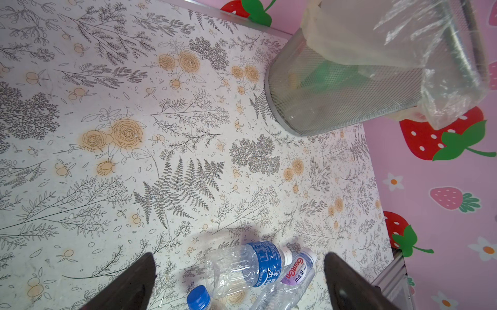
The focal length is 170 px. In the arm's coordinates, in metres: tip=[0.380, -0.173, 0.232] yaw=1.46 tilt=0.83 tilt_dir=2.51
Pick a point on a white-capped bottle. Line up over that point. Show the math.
White-capped bottle: at (242, 267)
Where the gripper would land: (177, 222)
Gap right in the picture: about 0.090 m
Gap up in the picture: about -0.061 m
Picture right, in the arm's axes = (cos(yaw), sin(yaw)) = (cos(1.46), sin(1.46)) = (0.111, 0.994)
Picture up, in the arm's axes = (-sin(yaw), cos(yaw)) = (-0.994, 0.111)
Move = gap right * picture right + gap up * picture up = 0.090 * (0.111, 0.994) + (-0.061) * (-0.994, 0.111) = (0.071, 0.083) m
New position = tip + move = (0.380, -0.173) + (0.071, 0.083) = (0.451, -0.090) m
Distance to move = sqrt(0.071^2 + 0.083^2) = 0.109 m
Lined up to begin with (within 0.02 m)? 0.109 >= 0.02, so no
